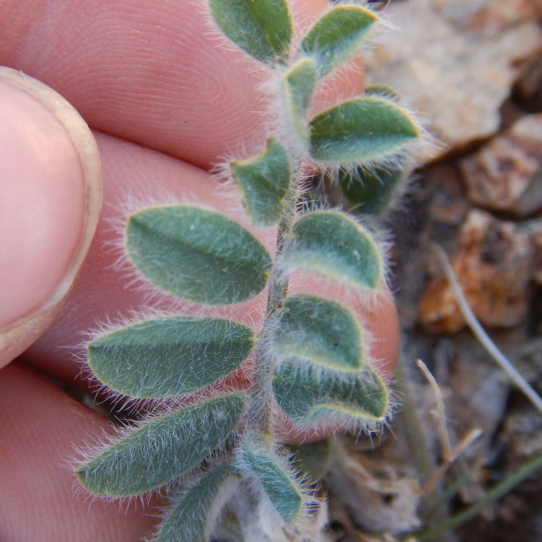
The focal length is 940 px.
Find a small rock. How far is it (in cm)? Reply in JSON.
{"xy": [457, 56], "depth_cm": 7.9}
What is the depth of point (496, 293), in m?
0.073
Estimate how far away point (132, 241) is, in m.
0.048
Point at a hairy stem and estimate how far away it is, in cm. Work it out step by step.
Location: (264, 340)
Opposite edges: (256, 430), (296, 171)
Span in the image = sqrt((296 - 256)**2 + (430 - 171)**2) = 262 px
Real span ~ 1.5 cm
Depth = focal length * real span / span in the image = 940 * 1.5 / 262 = 5.4 cm
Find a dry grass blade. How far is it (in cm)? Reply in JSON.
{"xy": [520, 377], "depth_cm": 6.7}
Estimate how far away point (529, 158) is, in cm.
7.5
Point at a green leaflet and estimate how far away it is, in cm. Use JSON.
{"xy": [168, 355], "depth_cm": 5.2}
